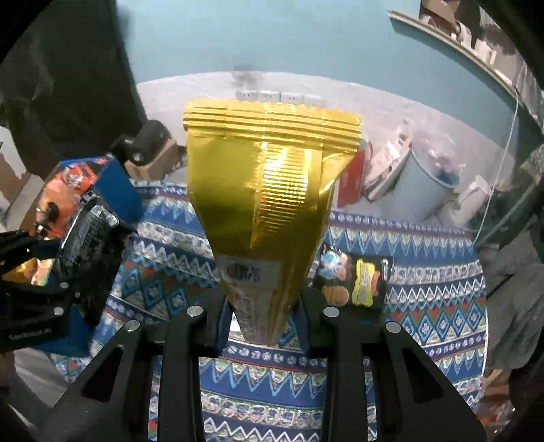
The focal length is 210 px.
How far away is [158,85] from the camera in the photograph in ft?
2.299

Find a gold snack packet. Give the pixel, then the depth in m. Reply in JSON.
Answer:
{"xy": [269, 190], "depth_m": 0.048}

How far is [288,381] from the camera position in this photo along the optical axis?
0.195 metres

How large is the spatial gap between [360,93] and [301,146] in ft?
2.496

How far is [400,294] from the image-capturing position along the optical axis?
24.4 cm

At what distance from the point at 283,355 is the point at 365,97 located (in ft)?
2.559

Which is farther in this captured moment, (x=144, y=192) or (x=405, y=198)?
(x=405, y=198)

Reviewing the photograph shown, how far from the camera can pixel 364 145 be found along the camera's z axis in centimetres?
61.4

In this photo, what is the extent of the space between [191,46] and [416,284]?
37.23 inches

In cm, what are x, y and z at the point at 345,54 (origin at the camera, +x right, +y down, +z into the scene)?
(26.7, -53.9, 48.5)

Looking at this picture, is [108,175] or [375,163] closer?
[108,175]

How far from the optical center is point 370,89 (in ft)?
1.826

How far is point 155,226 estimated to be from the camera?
0.291m

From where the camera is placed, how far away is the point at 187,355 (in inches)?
2.10

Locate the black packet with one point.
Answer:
(88, 237)

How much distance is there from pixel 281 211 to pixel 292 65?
745 mm

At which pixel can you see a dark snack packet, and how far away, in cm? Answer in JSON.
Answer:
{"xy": [354, 279], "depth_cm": 23.8}

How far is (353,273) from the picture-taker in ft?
0.795

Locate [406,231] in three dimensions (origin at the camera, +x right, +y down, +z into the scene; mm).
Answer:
(226, 18, 276)

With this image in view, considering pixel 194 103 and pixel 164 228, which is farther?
pixel 164 228
